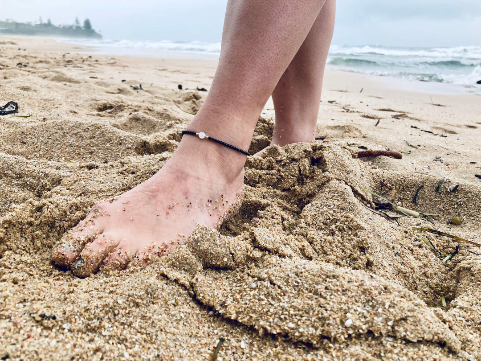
Which has the larger distance to the camera, the black braided cord or the twig on sand @ [379, 153]?
the twig on sand
